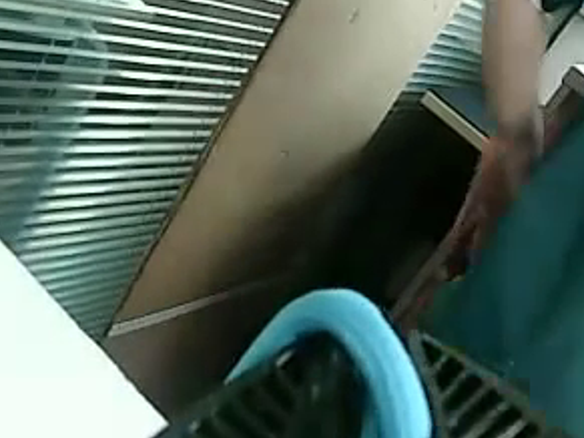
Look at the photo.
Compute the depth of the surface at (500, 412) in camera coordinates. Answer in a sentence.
The surface at (500, 412) sits 0.109 m from the camera.
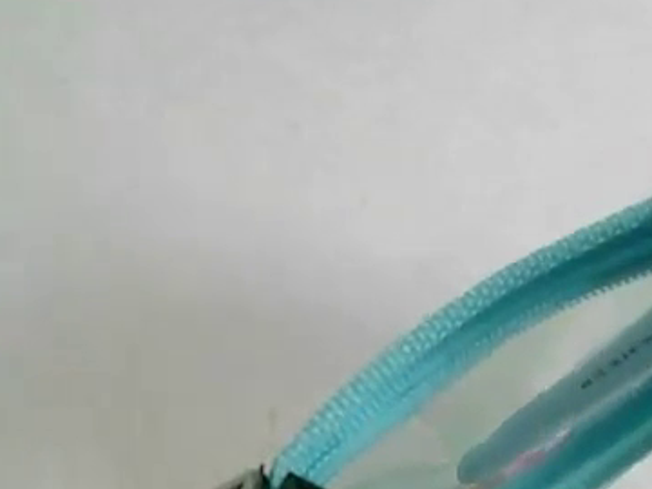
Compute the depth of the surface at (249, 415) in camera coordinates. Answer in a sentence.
The surface at (249, 415) sits 0.327 m from the camera.
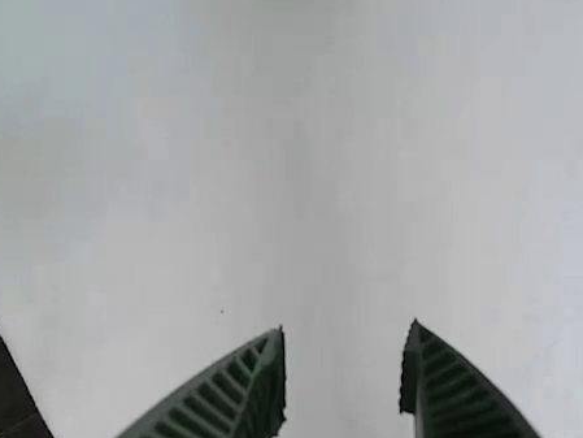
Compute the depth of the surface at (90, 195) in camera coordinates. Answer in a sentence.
The surface at (90, 195) sits 0.264 m from the camera.
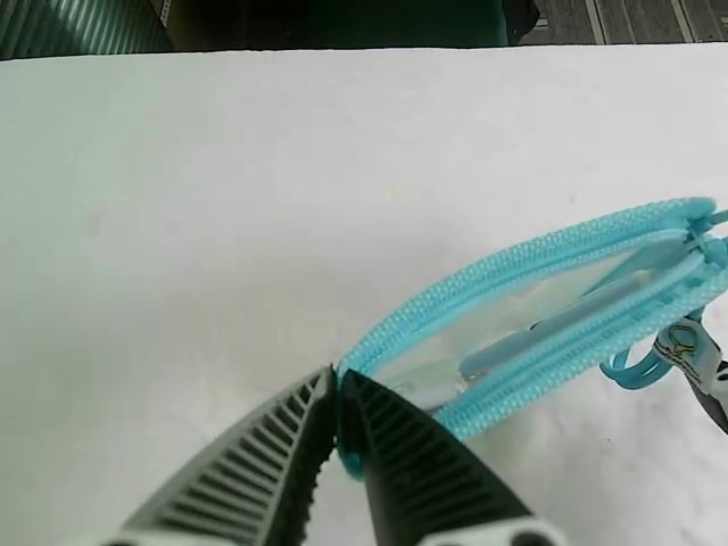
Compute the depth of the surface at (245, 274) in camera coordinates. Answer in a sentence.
The surface at (245, 274) sits 0.348 m from the camera.
